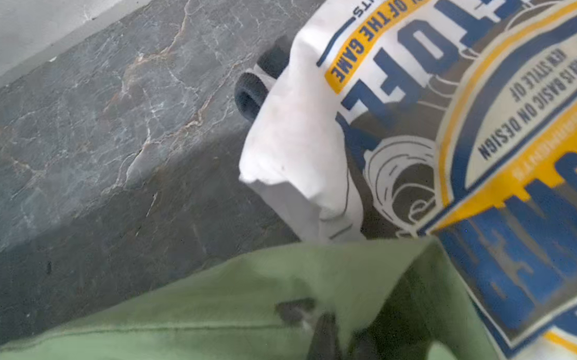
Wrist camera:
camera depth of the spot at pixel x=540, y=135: 12.2 centimetres
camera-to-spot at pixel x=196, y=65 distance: 26.1 centimetres
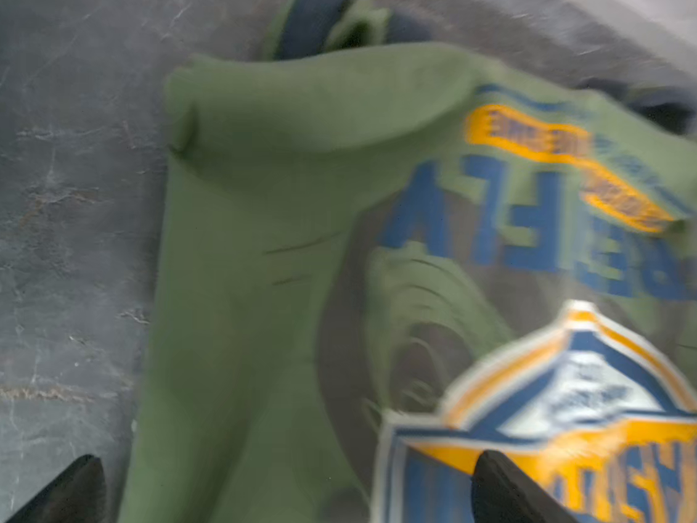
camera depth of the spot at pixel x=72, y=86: 12.5 centimetres
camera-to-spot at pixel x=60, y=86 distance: 12.3 centimetres
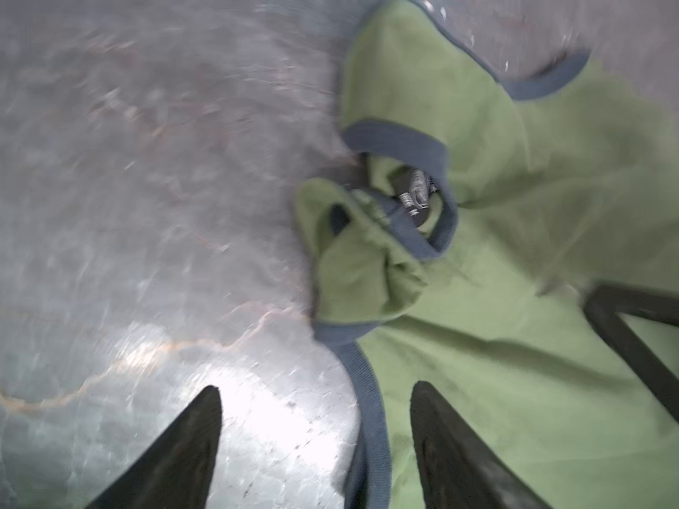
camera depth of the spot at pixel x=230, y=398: 18.7 centimetres
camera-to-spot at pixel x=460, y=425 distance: 7.3 centimetres
